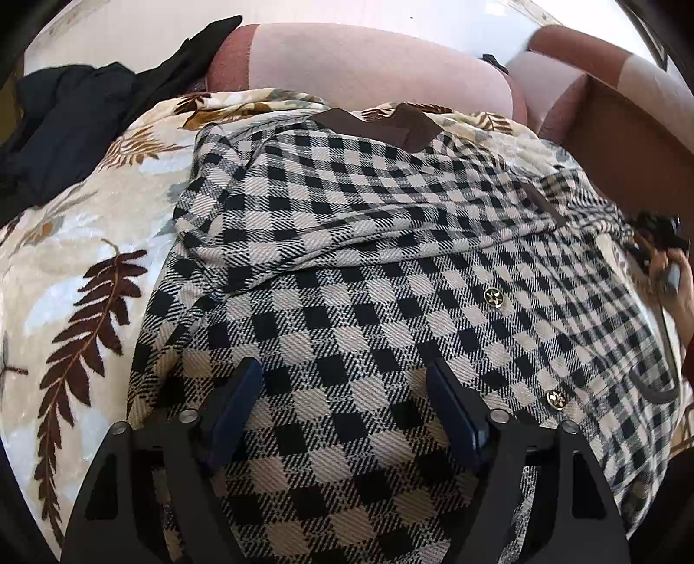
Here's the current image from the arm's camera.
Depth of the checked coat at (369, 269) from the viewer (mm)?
Roughly 153 mm.
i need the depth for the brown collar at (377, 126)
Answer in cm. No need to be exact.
Roughly 28 cm.
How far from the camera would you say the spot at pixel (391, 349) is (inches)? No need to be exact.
Roughly 5 in.
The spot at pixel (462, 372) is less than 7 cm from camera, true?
No.
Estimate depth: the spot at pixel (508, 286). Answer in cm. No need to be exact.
Roughly 16 cm.
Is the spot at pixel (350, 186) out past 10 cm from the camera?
Yes.
